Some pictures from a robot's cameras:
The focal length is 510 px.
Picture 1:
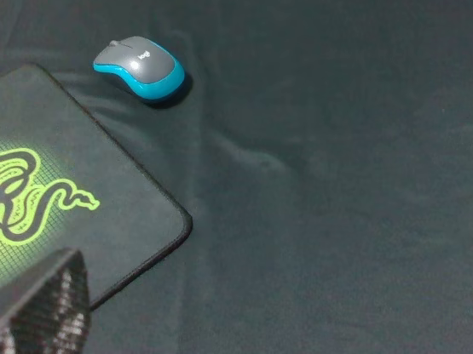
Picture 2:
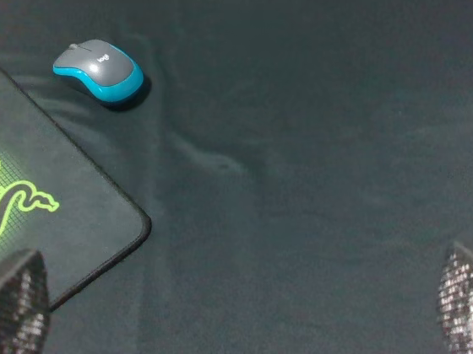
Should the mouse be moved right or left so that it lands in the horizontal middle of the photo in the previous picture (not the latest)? Right
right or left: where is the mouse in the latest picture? Left
